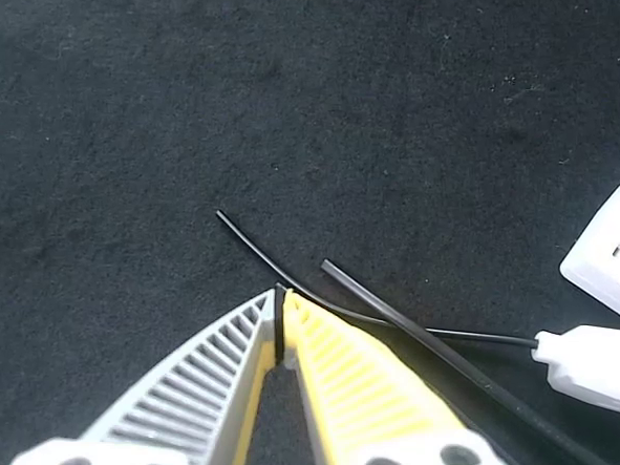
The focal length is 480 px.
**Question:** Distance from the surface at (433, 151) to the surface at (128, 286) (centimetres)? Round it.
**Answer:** About 14 cm.

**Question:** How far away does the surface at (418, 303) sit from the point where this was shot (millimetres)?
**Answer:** It's roughly 179 mm from the lens.

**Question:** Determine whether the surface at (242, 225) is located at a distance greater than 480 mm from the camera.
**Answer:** no

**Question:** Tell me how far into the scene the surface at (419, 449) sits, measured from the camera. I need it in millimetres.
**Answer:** Approximately 75 mm.

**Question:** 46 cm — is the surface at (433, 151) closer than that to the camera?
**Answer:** yes

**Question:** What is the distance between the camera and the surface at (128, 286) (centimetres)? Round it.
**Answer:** It's roughly 19 cm from the lens.

